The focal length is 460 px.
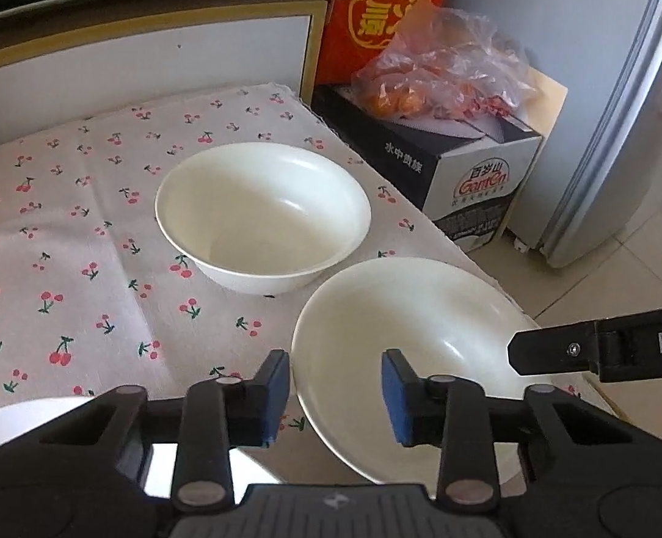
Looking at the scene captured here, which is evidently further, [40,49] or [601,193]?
[601,193]

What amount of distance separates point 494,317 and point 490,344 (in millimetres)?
13

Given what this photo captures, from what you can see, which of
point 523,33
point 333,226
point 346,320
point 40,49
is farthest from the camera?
point 523,33

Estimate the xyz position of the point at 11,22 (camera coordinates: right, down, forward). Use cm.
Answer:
(-30.2, -22.9, 30.1)

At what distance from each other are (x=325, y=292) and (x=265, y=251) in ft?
0.287

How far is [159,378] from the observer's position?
0.205m

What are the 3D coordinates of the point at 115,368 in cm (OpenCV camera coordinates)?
(-10.7, 5.0, 20.4)

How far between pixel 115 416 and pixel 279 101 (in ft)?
1.226

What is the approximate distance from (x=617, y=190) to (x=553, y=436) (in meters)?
0.812

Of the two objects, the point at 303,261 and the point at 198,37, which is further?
the point at 198,37

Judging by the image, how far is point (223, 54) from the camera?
1.352ft

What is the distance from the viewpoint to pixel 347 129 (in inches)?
25.99

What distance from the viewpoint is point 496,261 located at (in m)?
0.796

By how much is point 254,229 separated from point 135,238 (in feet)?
0.251

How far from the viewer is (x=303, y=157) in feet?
0.920

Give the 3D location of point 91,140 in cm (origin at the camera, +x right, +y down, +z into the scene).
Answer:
(-19.9, -10.5, 32.9)

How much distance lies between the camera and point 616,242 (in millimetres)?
935

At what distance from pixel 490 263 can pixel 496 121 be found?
0.260 meters

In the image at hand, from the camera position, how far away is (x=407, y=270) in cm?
21.6

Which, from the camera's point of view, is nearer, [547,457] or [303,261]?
[547,457]

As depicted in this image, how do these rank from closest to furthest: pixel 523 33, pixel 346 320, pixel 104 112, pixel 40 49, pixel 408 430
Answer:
1. pixel 408 430
2. pixel 346 320
3. pixel 40 49
4. pixel 104 112
5. pixel 523 33

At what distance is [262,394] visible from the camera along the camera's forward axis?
10.3 cm

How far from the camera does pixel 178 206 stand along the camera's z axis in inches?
9.66
